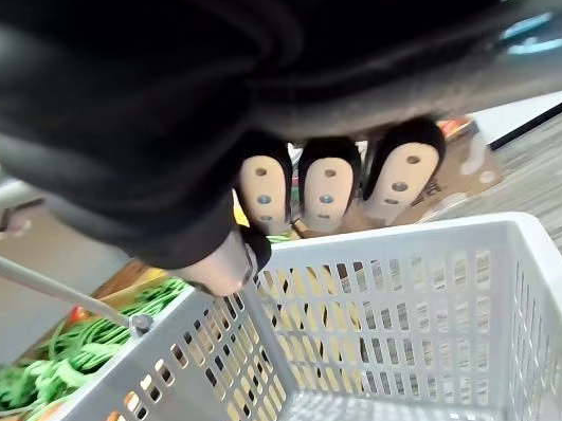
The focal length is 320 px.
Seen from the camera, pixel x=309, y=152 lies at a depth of 8 cm.
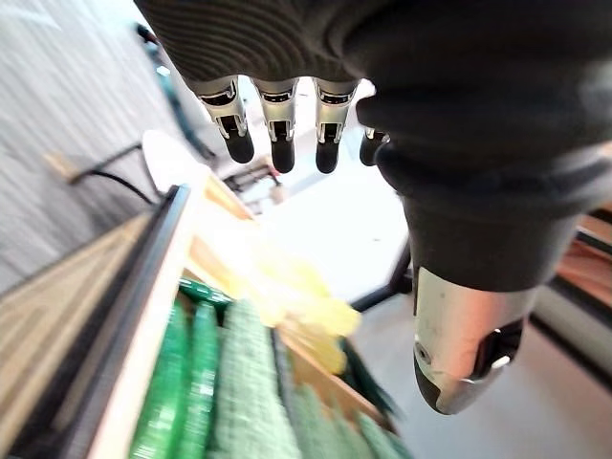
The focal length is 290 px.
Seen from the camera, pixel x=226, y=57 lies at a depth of 8 cm.
